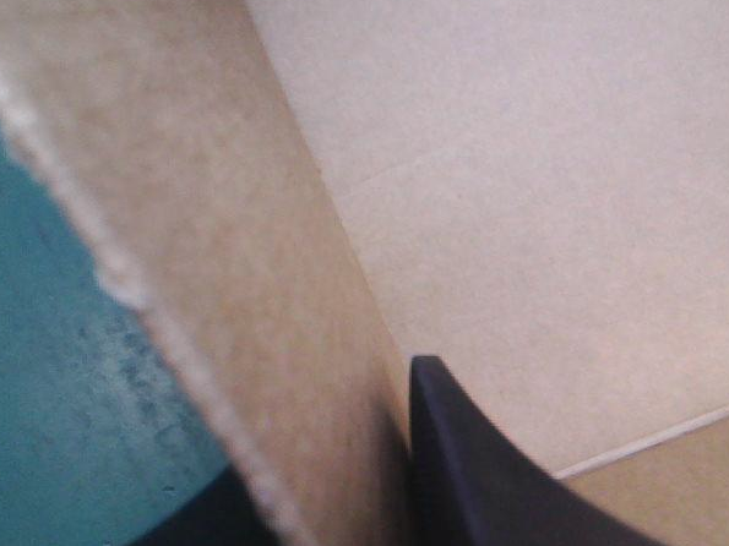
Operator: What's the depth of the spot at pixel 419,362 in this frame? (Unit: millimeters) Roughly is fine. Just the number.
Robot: 114
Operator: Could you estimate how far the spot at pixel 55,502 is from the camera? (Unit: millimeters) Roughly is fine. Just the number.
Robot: 216
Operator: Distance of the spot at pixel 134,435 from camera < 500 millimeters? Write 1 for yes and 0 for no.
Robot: 1
